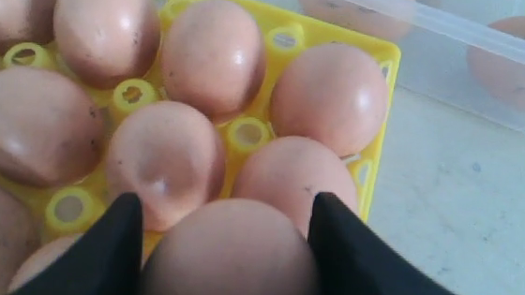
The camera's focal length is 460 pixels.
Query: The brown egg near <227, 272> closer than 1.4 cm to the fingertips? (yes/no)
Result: No.
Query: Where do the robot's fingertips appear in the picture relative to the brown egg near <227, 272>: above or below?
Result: Above.
